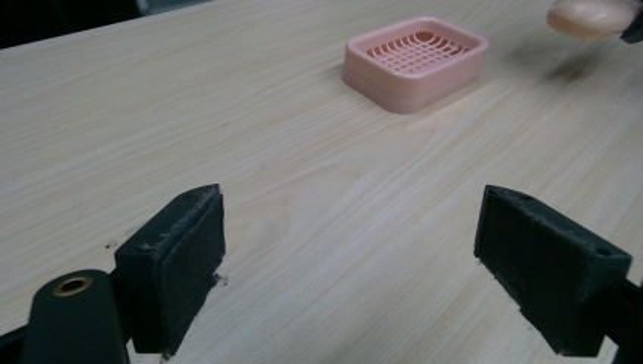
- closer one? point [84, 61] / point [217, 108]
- Point [217, 108] is closest.
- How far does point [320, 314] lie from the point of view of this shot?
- Roughly 0.164 m.
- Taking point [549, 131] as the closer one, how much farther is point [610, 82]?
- Point [610, 82] is 0.055 m farther back.
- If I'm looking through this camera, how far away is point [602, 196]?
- Maybe 0.221 m.
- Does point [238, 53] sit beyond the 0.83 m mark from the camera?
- No.
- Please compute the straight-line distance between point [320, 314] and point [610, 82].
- Around 0.365 m, point to point.
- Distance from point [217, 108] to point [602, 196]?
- Around 0.292 m.
